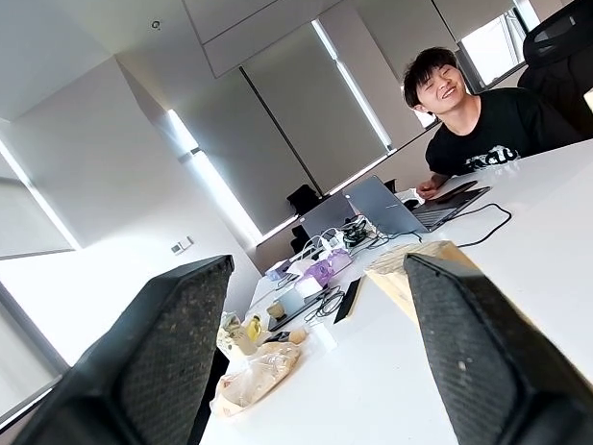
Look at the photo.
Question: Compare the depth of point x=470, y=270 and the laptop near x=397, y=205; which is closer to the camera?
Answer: Closer: point x=470, y=270

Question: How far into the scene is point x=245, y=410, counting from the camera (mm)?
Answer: About 539 millimeters.

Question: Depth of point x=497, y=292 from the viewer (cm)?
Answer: Maybe 6 centimeters.

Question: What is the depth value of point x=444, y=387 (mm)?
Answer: Close to 72 millimeters.

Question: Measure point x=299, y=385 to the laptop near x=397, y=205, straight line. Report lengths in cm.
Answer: 55 centimeters

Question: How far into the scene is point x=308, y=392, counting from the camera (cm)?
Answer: 47 centimeters or so.

